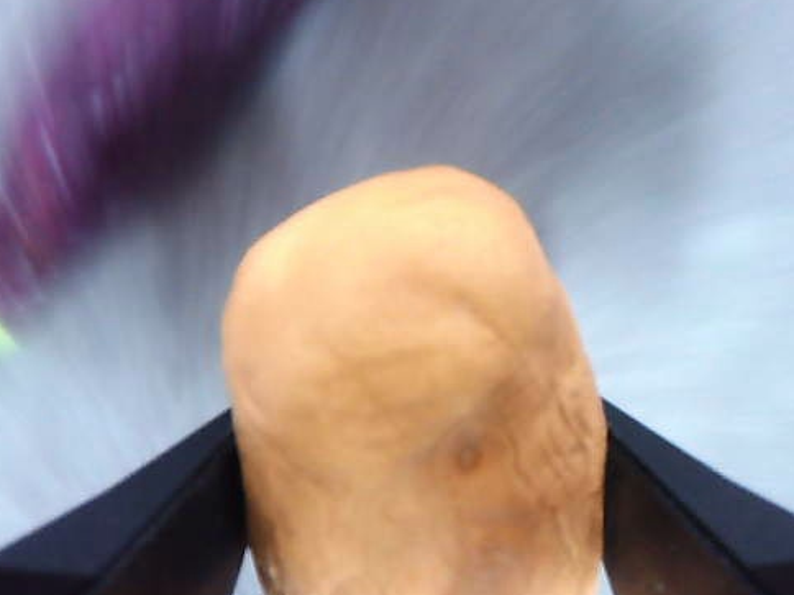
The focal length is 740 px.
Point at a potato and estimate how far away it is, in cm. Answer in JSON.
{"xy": [420, 422], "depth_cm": 10.6}
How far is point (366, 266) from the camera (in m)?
0.10
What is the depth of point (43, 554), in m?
0.08
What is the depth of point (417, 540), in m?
0.11
